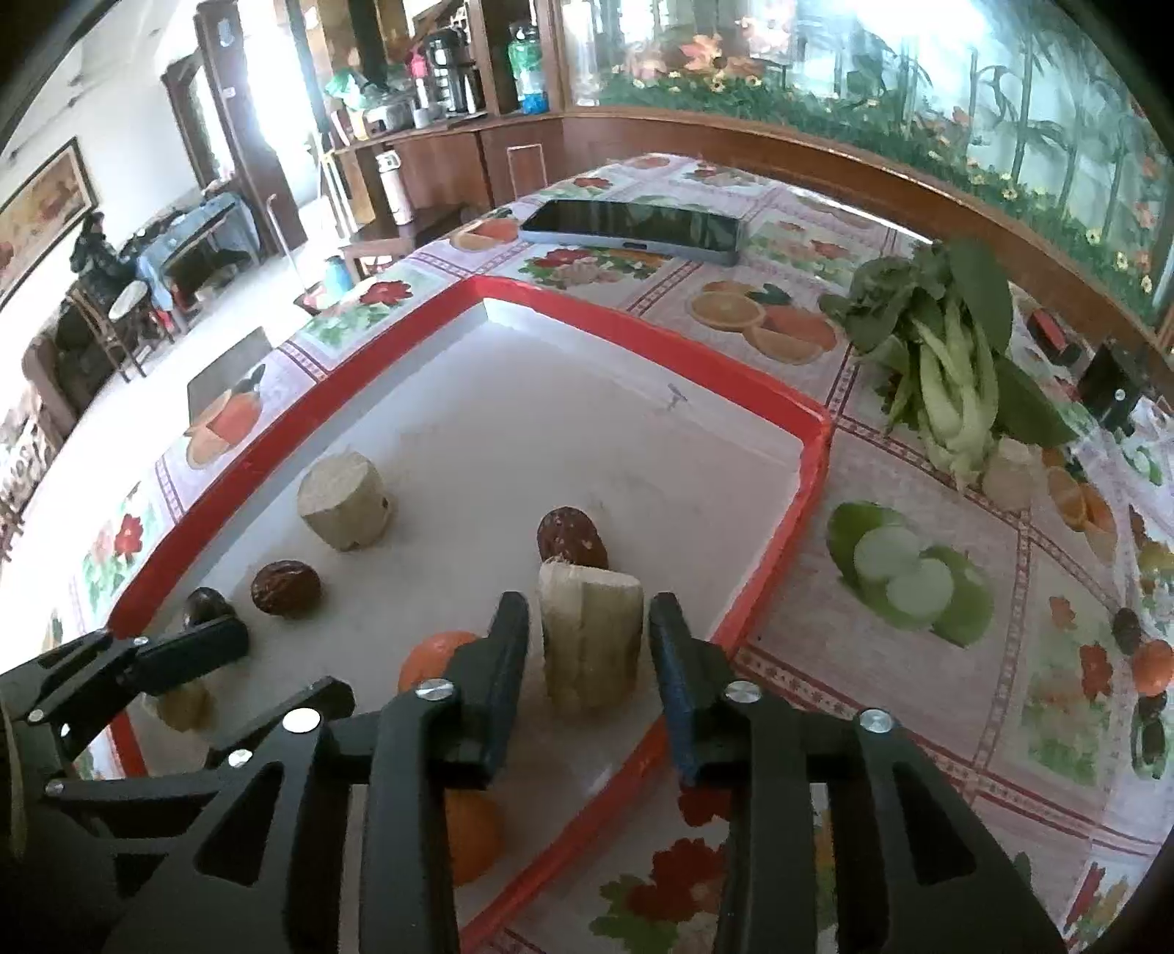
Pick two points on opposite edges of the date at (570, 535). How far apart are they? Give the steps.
Actual span ≈ 2.2 cm
Opposite edges: (536, 532), (601, 539)
Span in the image = √((601 − 536)² + (539 − 532)²) = 65 px
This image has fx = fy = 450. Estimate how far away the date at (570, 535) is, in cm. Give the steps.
Distance from the camera = focal length × actual span ÷ span in the image = 450 × 2.2 ÷ 65 = 15.2 cm
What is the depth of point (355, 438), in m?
0.197
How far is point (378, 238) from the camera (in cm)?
111.0
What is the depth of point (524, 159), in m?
1.040
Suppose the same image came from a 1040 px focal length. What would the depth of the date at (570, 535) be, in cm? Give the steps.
Distance from the camera = focal length × actual span ÷ span in the image = 1040 × 2.2 ÷ 65 = 35.2 cm
